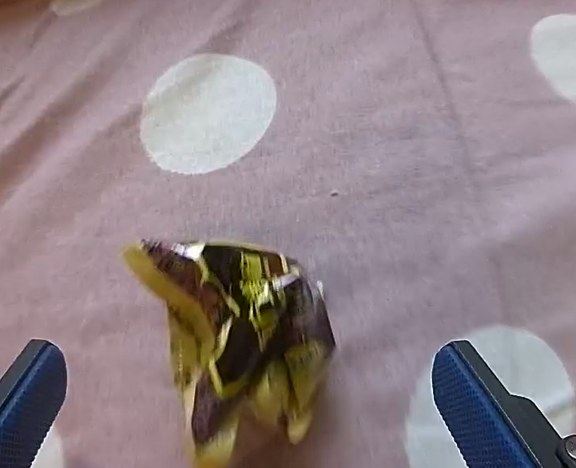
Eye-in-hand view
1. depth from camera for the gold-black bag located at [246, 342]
13.7 centimeters.
